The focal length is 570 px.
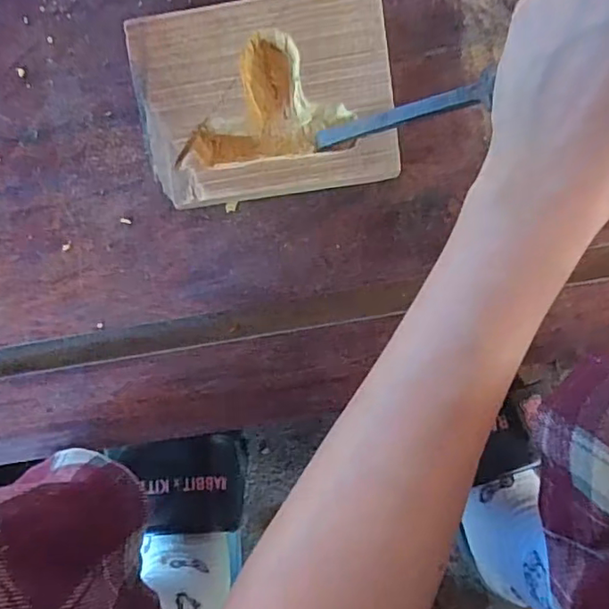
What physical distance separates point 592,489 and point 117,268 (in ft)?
0.962

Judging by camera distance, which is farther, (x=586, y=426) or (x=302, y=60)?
(x=302, y=60)

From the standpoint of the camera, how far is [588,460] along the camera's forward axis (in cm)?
28.7

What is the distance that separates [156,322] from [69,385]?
70mm

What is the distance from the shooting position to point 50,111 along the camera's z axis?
0.354 meters

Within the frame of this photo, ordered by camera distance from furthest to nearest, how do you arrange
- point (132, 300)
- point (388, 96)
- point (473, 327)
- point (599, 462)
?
point (132, 300) > point (388, 96) > point (599, 462) > point (473, 327)

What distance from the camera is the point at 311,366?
0.347 m

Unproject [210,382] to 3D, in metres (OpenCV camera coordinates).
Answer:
(-0.058, 0.048, 0.351)

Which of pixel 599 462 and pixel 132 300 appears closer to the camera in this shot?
pixel 599 462

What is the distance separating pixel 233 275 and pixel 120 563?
179 mm

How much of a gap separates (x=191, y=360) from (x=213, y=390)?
0.075 feet

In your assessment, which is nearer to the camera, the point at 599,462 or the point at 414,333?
the point at 414,333

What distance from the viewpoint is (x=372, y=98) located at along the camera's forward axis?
12.58 inches

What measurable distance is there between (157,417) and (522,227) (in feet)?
0.806

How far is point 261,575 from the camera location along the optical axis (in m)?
0.211

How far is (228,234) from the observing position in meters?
0.348

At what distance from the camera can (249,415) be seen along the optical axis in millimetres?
350

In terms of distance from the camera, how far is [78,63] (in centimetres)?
35.2

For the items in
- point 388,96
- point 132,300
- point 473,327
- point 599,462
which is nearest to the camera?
point 473,327

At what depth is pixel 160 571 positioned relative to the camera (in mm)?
437

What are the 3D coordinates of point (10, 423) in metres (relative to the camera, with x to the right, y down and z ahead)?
(-0.187, 0.076, 0.359)

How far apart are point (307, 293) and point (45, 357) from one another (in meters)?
0.170

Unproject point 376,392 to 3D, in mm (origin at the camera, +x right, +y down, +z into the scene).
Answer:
(28, 34, 219)
